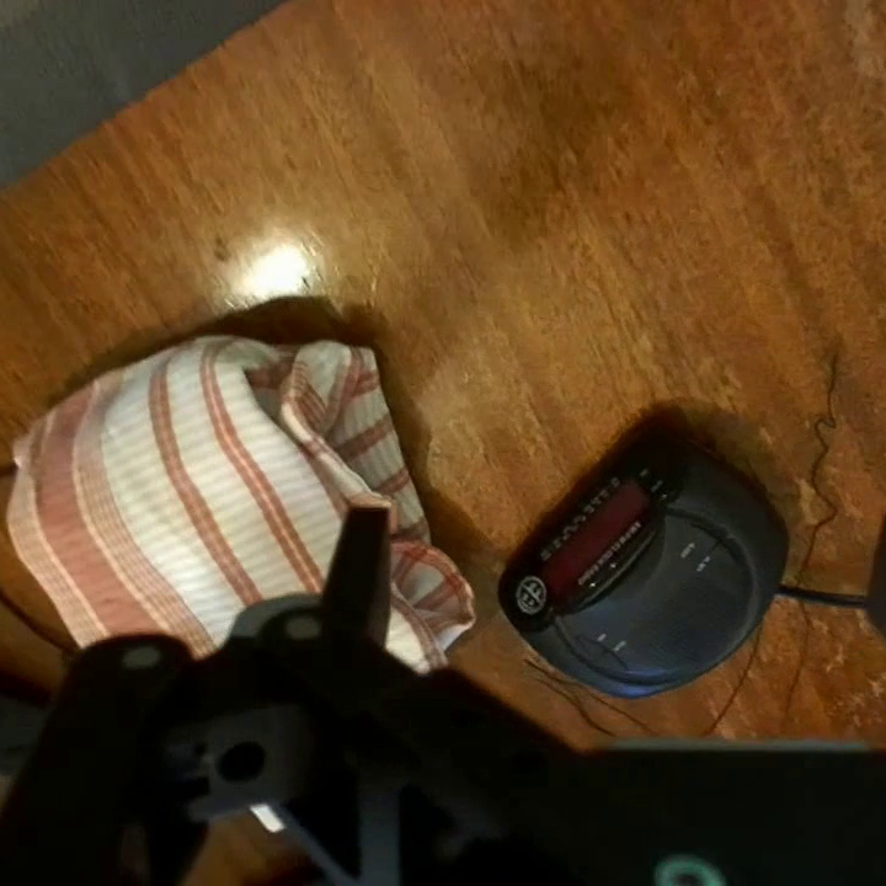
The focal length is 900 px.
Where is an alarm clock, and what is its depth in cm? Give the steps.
Pixel: (649, 580)
Opposite edges: (563, 673), (742, 472)
Span in the image = √((742 − 563)² + (673 − 472)²) = 269 px
Real span ≈ 13.3 cm
Distance = focal length × real span ÷ span in the image = 900 × 13.3 ÷ 269 = 44.5 cm
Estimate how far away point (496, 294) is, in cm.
43.7
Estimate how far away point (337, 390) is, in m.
0.423
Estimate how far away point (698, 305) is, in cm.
43.1
